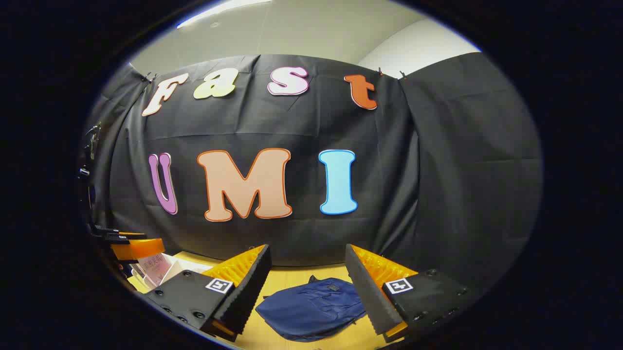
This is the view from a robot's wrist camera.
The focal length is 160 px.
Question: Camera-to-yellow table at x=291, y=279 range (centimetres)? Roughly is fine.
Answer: 58 cm

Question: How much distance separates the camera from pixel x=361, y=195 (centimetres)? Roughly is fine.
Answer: 65 cm

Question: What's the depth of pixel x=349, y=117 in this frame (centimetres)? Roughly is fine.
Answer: 67 cm

